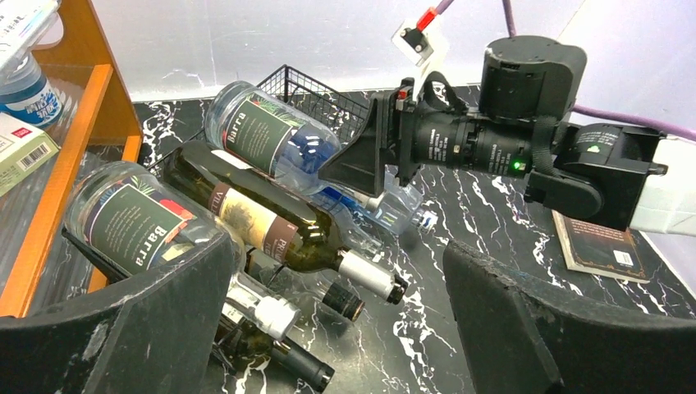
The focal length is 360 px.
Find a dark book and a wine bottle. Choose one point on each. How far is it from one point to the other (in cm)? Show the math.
Dark book: at (600, 254), depth ~ 60.4 cm
Wine bottle: at (279, 222), depth ~ 35.5 cm
Difference in the image plane ~ 51.3 cm
Depth difference = 60.4 - 35.5 = 24.9 cm
Total distance = sqrt(difference in the image plane**2 + depth difference**2) = sqrt(51.3**2 + 24.9**2) = 57.0 cm
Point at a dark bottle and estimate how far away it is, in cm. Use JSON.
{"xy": [244, 344], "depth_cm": 39.4}
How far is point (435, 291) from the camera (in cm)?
53.0
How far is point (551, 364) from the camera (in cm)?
7.3
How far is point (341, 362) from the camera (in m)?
0.454
